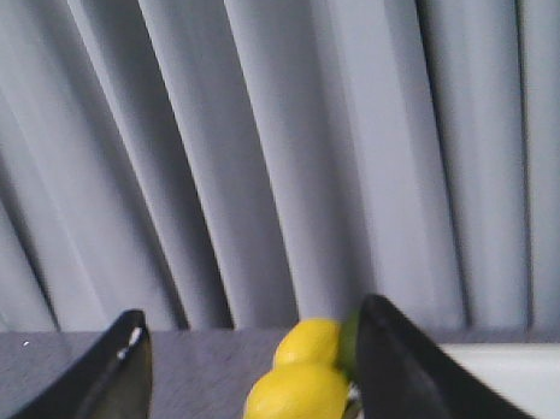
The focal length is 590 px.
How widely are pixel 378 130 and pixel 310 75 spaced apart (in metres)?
0.096

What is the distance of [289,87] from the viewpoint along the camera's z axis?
581 mm

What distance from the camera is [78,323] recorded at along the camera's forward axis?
31.40 inches

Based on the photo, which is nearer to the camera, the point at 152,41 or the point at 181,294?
the point at 152,41

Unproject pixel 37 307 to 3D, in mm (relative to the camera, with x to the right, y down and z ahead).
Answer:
(-330, 134, 801)

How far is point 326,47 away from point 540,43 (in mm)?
186

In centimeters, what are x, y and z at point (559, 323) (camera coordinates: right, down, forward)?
(26.0, 10.5, 57.8)

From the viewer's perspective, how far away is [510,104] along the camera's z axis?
51.1 centimetres

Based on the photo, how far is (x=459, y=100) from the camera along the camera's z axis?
525 mm

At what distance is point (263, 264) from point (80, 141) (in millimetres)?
251

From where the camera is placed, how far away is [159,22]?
0.572 metres

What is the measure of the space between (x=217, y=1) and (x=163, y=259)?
0.322 m

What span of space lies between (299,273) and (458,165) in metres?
0.205

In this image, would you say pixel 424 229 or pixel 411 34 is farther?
pixel 424 229

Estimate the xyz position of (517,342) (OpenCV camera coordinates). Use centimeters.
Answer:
(19.9, 11.2, 52.1)

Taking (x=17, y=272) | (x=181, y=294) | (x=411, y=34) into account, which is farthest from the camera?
(x=17, y=272)

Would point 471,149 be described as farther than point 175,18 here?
No

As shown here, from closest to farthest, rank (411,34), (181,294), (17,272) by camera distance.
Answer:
(411,34)
(181,294)
(17,272)

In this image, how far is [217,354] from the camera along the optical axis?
637mm

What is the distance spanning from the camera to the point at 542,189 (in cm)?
53.1

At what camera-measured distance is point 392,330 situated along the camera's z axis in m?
0.098

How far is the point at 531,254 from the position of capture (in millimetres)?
566

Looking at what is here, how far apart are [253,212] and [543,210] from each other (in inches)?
11.35
